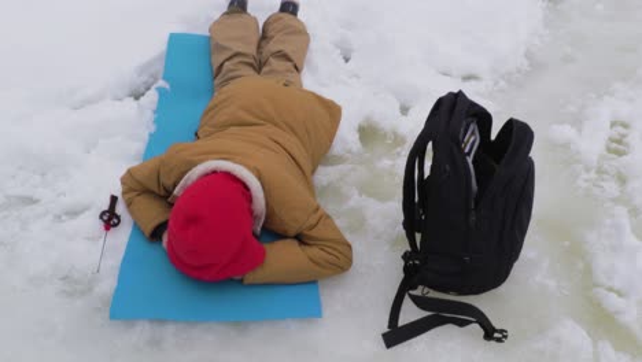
Quick check: width of the red knit hat seen at (x=214, y=229)?
a) 0.06 m b) 0.25 m c) 0.51 m d) 0.12 m
-> b)
Width of the black backpack seen at (x=462, y=214) please.
a) 0.31 m b) 0.18 m
-> a)
How far is the red knit hat seen at (x=214, y=229) located from the black backpack seen at (x=462, y=214)?
a) 1.31 m b) 0.14 m c) 0.63 m d) 0.30 m
-> c)
Find the true width of the red ice fishing rod seen at (x=109, y=222).
a) 0.15 m b) 0.09 m c) 0.05 m
-> c)
I'd like to know the width of the tan winter jacket seen at (x=269, y=170).
a) 0.34 m b) 0.95 m c) 0.21 m d) 0.57 m
-> d)
